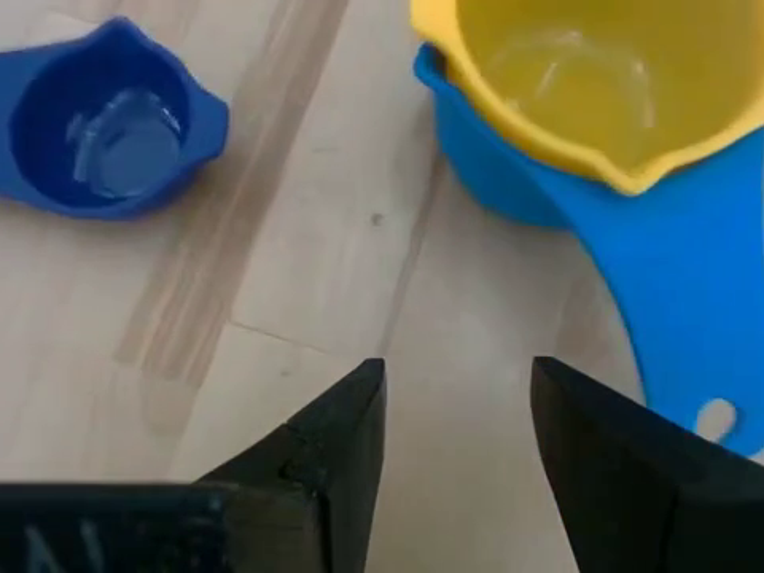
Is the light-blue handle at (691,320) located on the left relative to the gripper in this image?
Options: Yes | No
No
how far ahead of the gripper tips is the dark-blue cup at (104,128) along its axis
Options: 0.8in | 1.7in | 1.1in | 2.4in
2.4in
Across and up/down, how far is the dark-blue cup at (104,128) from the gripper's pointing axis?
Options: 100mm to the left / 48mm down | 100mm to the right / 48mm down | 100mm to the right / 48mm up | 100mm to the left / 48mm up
100mm to the left / 48mm up
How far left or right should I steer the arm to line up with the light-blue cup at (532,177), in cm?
1.6cm to the right.
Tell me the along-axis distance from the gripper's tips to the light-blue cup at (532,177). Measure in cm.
1.5cm.
